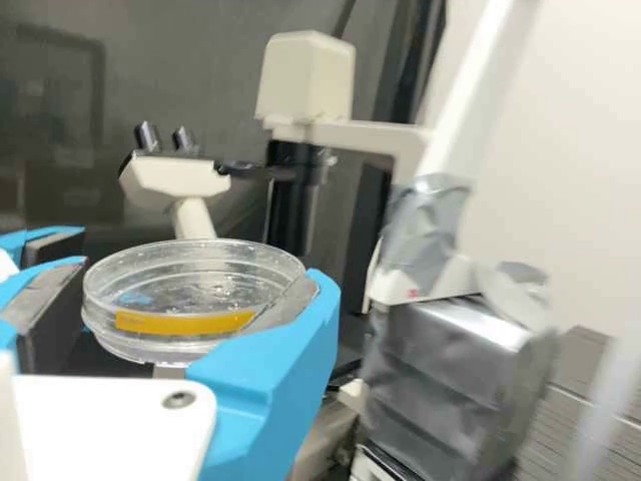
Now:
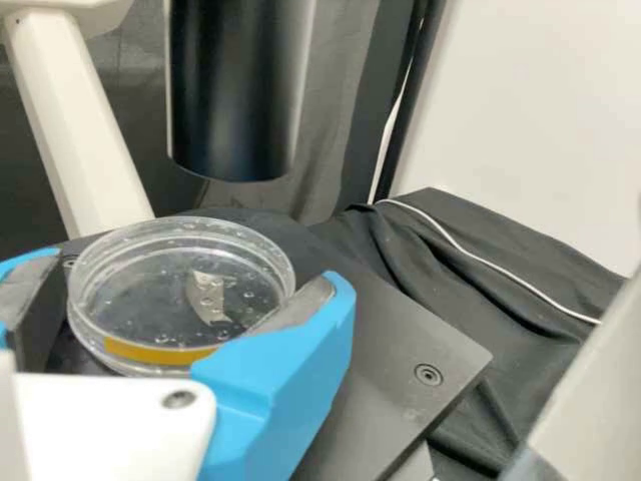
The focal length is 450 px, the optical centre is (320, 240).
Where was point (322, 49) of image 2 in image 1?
[322, 204]
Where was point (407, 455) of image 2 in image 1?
[354, 363]
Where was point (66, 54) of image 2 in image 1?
[197, 212]
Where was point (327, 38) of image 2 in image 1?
[325, 197]
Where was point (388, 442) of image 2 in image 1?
[345, 355]
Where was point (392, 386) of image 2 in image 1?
[349, 343]
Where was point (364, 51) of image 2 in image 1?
[352, 205]
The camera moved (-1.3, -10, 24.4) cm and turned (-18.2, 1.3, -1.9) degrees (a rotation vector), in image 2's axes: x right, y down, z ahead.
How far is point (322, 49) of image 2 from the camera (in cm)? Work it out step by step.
Match in image 1: (322, 204)
Lens distortion: small
Corrected for the turn = (322, 204) rotated by (18.2, -1.3, 1.9) degrees = (315, 51)
Disparity in x = 315 - 322 = -7 px, too small to triangulate
Depth: about 76.2 cm
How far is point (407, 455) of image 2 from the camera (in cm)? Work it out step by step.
Match in image 1: (354, 363)
Lens distortion: small
Corrected for the turn = (354, 363) rotated by (18.2, -1.3, 1.9) degrees = (341, 218)
Disparity in y = 218 - 455 = -237 px
Pixels from centre = 218 - 240 = -22 px
Depth = (focal length * move down - pixels from centre * move ahead) / disparity = (450 * (-10) - (-22) * 24.4) / (-237) = (-4500 - (-536.8)) / (-237) = -3963.2 / (-237) = 16.7 cm
